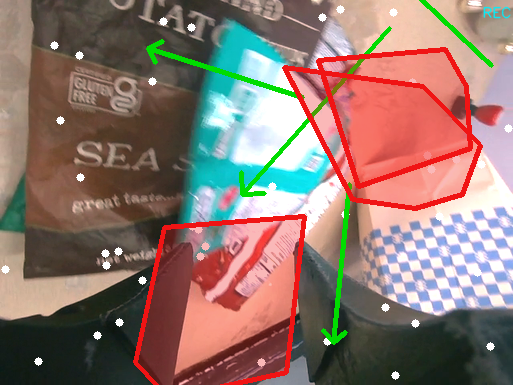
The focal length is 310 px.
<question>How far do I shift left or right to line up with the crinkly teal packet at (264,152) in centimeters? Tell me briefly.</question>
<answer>Looks like 1.1 centimeters right.</answer>
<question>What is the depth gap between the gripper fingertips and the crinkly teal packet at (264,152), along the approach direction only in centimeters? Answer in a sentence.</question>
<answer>I'd say 6.1 centimeters.</answer>
